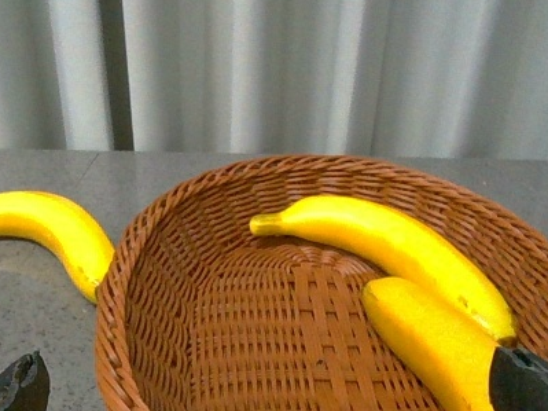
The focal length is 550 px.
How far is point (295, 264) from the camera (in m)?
0.40
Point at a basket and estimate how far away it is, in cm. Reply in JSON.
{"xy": [252, 386], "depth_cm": 29.6}
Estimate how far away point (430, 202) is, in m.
0.40
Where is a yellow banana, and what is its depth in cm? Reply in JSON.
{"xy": [367, 228], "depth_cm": 38.5}
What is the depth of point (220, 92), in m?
0.63
